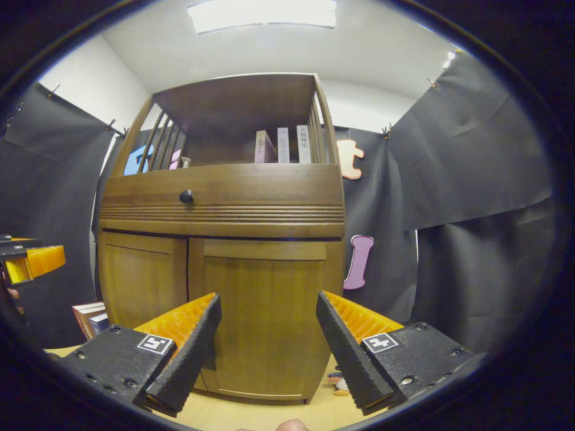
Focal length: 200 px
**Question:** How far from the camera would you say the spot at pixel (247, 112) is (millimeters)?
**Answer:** 643 mm

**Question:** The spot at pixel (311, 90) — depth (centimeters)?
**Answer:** 53.1 cm

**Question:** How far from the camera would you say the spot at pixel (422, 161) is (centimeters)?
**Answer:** 72.9 cm

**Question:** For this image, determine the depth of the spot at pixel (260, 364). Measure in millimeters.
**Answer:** 269 mm

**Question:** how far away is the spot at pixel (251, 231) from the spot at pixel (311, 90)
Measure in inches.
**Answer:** 23.0 in

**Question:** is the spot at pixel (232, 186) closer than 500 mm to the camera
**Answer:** yep

